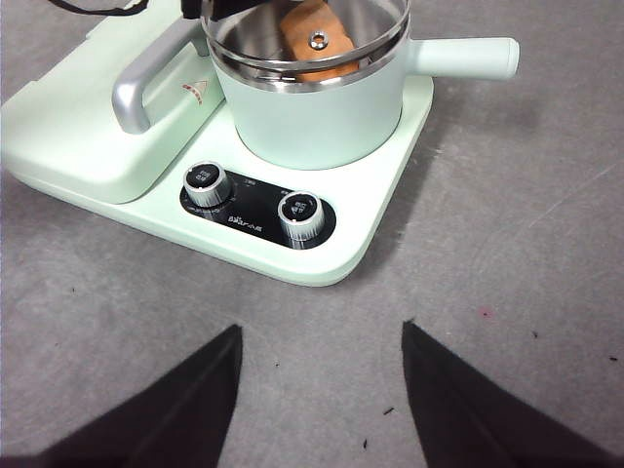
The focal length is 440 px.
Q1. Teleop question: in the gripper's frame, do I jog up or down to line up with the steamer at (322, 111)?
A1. up

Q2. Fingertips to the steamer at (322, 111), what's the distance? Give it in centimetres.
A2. 22.4

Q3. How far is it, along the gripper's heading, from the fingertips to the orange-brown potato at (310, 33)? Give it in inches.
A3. 10.4

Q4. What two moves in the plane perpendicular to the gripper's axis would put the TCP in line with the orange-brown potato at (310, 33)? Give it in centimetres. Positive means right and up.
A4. (-0.7, 9.2)

